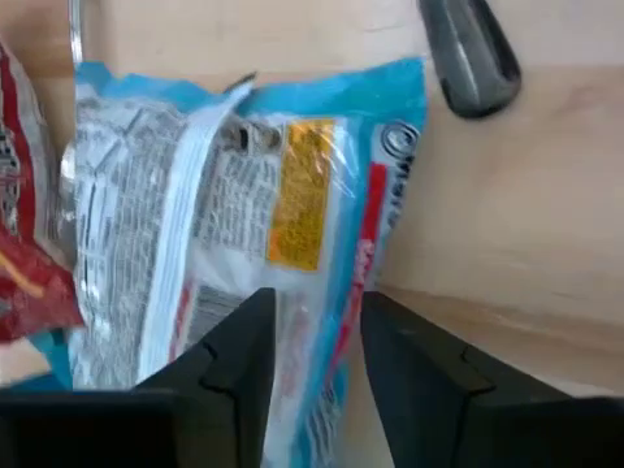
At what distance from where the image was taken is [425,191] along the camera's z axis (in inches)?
5.21

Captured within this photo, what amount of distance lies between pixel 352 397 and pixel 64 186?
142mm

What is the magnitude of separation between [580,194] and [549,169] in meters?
0.010

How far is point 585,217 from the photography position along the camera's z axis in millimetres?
119

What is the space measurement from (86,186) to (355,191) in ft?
0.291

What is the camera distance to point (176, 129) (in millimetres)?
120

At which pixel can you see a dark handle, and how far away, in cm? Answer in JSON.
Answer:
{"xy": [469, 52], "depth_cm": 12.1}

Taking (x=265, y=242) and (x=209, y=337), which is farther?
(x=265, y=242)

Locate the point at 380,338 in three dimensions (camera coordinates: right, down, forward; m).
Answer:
(0.014, 0.022, 0.089)

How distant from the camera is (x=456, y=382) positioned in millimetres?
62

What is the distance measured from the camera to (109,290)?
0.426 feet

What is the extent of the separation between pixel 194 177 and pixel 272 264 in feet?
0.105

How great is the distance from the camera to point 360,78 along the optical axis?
11.5 centimetres

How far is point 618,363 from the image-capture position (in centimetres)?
12.2

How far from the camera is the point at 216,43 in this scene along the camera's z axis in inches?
5.85

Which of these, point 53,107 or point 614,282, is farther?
point 53,107

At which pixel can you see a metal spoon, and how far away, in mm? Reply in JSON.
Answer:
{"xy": [76, 38], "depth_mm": 169}

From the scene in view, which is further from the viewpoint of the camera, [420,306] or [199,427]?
[420,306]

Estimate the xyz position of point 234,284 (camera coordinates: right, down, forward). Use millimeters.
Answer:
(-21, 13, 112)

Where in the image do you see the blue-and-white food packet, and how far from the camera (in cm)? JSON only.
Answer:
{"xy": [242, 222], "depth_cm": 11.0}
